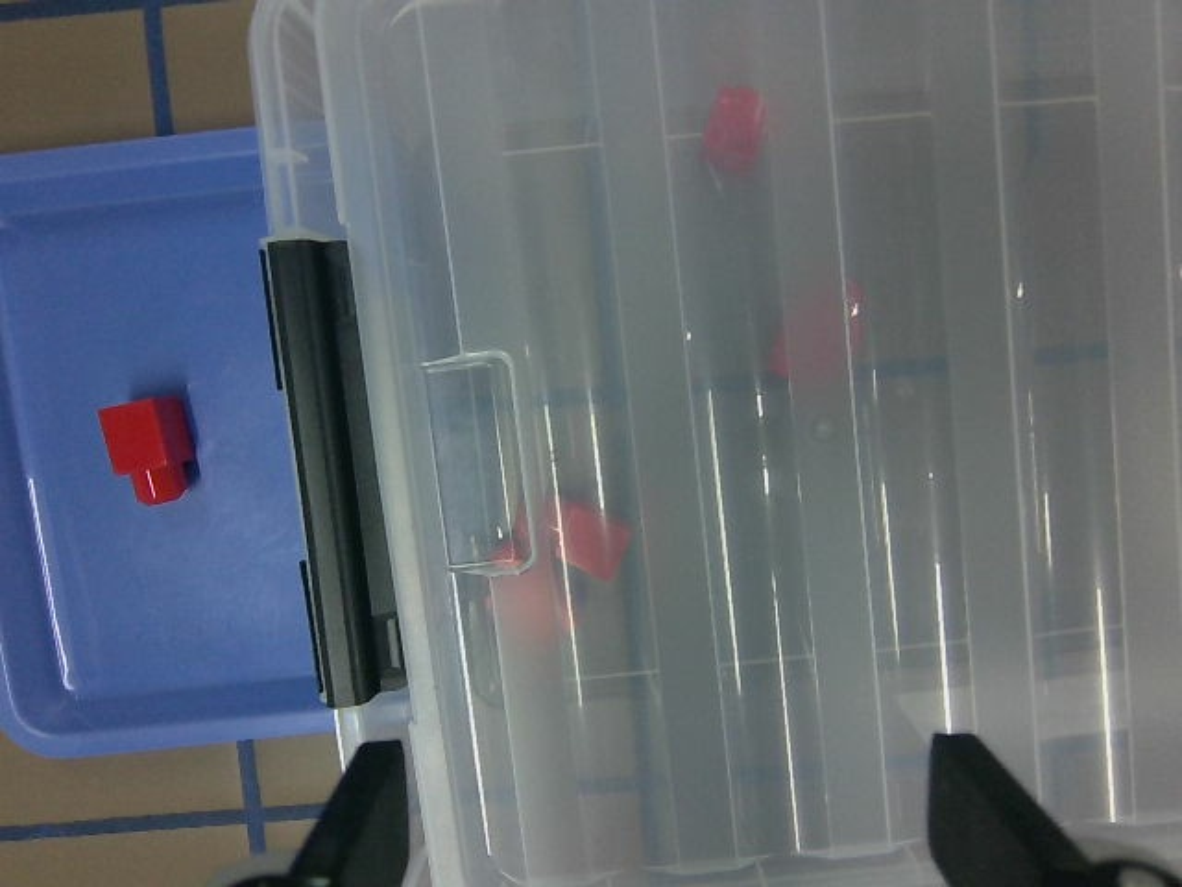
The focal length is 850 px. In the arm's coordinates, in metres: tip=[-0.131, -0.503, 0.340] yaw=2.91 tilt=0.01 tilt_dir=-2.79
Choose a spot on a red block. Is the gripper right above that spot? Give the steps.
Red block: at (144, 433)
Spot straight below the gripper: (613, 485)
Offset right in the image ≈ -0.261 m
Offset up in the image ≈ 0.035 m
Image right, in the arm's axes = (cos(yaw), sin(yaw)) = (cos(2.91), sin(2.91)) = (-0.973, 0.230)
Image up, in the arm's axes = (-sin(yaw), cos(yaw)) = (-0.230, -0.973)
Move = offset right × image right + offset up × image up = -0.261 × (-0.973, 0.230) + 0.035 × (-0.230, -0.973) = (0.246, -0.094) m
Target = tip + move = (-0.131, -0.503) + (0.246, -0.094) = (0.115, -0.597) m
Length of the move = √(0.246² + (-0.094)²) = 0.263 m
Lined up (within 0.02 m)? 0.263 ≥ 0.02, so no
